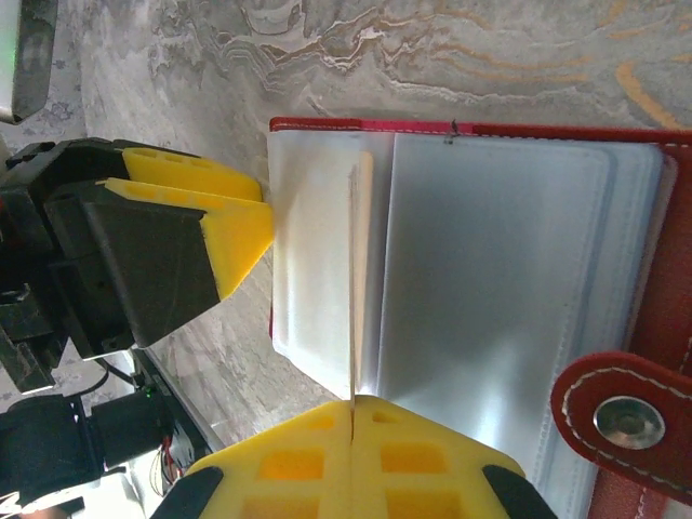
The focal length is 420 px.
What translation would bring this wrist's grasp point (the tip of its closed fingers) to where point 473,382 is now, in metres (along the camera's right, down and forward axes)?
(0.031, -0.004, 0.015)

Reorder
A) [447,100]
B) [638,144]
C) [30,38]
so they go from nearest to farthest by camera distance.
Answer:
1. [638,144]
2. [447,100]
3. [30,38]

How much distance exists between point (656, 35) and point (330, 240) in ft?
0.332

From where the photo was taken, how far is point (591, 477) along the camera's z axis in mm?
92

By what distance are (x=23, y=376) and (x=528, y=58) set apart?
179 millimetres

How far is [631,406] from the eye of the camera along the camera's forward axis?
6.6 centimetres

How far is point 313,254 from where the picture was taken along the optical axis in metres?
0.158

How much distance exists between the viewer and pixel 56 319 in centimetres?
14.7

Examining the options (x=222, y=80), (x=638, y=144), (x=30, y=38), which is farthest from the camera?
(x=222, y=80)

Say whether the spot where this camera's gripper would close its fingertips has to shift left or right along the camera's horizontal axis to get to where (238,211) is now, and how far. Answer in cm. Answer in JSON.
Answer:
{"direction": "left", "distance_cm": 4.2}

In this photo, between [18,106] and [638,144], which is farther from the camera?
[18,106]

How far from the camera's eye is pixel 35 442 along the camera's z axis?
13.71 inches

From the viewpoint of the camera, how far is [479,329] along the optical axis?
10.4cm

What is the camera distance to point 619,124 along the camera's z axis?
0.280ft

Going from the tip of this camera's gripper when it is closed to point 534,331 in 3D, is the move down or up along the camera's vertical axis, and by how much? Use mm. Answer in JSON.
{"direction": "up", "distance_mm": 20}

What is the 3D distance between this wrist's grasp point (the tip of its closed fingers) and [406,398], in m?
0.041

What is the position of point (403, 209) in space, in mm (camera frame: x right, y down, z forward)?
(16, -14, 120)

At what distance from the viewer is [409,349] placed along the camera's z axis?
0.411ft

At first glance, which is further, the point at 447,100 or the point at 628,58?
the point at 447,100

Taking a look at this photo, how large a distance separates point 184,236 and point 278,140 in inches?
2.06

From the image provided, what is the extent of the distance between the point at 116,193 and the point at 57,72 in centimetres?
56.0

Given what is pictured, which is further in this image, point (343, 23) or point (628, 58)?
point (343, 23)

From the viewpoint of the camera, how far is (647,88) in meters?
0.081

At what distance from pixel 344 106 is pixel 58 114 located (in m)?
0.577

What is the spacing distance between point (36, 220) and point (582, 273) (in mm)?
158

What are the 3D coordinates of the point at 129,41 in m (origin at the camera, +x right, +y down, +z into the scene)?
(-0.177, -0.177, 0.338)

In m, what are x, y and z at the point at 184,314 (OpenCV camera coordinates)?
(-0.061, 0.020, 0.158)
